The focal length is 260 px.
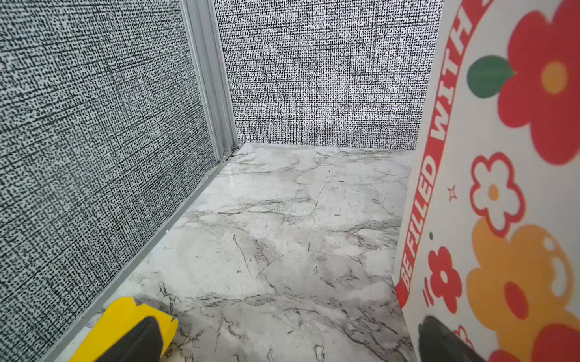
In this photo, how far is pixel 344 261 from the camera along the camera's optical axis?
269 mm

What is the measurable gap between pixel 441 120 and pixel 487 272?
0.079m

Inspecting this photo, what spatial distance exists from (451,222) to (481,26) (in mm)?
91

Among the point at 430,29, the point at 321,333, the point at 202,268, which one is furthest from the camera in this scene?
the point at 430,29

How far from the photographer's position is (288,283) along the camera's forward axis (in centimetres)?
25.3

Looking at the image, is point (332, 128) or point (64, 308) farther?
point (332, 128)

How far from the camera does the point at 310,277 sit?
0.257m

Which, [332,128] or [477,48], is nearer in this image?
[477,48]

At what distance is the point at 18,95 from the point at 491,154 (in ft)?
1.181

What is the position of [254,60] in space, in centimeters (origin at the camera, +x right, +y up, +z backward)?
(-6.6, 20.8, -48.8)

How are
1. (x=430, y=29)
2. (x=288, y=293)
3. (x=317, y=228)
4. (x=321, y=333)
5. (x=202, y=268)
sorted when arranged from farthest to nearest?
(x=430, y=29)
(x=317, y=228)
(x=202, y=268)
(x=288, y=293)
(x=321, y=333)

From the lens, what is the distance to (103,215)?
1.057 ft

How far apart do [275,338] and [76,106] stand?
304mm

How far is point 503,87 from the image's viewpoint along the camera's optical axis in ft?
0.352

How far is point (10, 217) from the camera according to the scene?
0.236 metres

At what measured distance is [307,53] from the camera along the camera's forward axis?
460mm

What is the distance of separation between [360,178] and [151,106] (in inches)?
12.81

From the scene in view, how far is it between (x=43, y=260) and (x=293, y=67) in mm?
428

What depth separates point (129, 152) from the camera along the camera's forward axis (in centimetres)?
35.3

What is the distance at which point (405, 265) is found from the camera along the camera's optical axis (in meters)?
0.214

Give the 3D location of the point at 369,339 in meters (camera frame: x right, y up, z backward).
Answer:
(0.062, -0.115, -0.206)

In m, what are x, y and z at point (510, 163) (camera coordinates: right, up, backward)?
(0.087, 0.006, -0.106)
